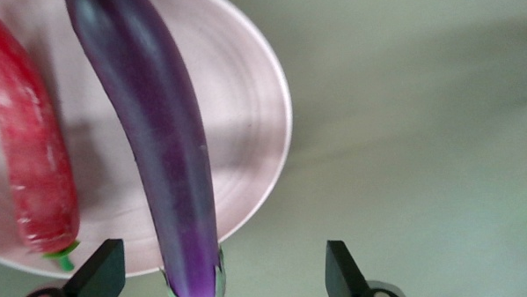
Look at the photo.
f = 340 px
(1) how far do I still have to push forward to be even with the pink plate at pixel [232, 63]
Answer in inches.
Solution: 2
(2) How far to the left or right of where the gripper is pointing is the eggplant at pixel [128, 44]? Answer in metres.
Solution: left 0.04
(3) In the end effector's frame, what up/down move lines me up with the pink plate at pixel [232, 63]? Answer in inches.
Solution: up 4
